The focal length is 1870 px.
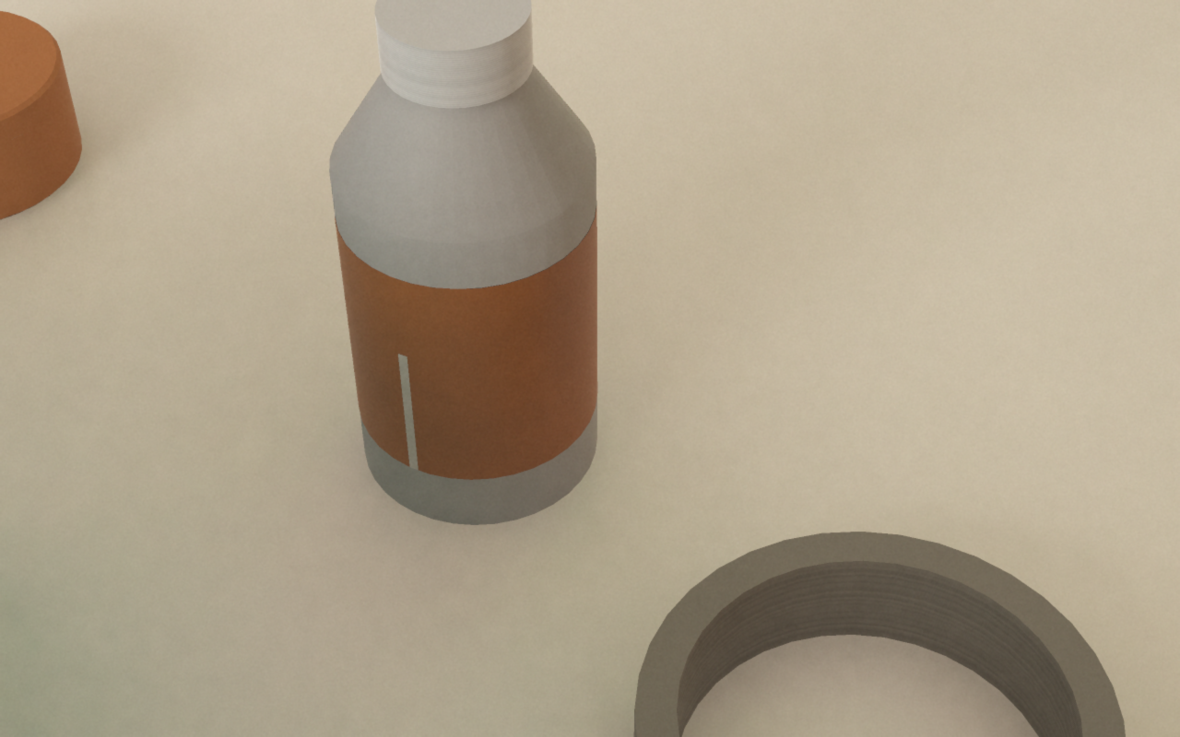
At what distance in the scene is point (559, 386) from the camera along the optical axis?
1.314 feet

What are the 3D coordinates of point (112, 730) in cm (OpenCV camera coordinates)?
(-9.7, 7.3, 38.0)

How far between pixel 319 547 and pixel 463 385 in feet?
0.183

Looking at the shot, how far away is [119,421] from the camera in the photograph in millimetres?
444

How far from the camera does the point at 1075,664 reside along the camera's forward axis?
14.20 inches

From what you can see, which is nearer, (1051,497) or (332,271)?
(1051,497)

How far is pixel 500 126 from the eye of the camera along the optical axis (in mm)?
360

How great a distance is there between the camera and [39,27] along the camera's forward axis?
0.510 m

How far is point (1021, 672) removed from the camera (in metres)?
0.376

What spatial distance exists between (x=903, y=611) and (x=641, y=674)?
63 mm

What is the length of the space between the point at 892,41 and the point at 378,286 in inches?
9.36

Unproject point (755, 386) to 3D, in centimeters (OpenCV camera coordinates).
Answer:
(4.0, 0.4, 45.1)

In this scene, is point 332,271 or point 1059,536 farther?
point 332,271

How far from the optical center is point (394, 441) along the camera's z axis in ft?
1.344

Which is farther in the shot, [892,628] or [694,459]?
[694,459]

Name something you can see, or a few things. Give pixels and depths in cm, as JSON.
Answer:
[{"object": "bottle", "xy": [469, 265], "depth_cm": 36.7}]

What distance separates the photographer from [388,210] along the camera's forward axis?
1.197 ft

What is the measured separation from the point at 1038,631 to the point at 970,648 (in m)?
0.022
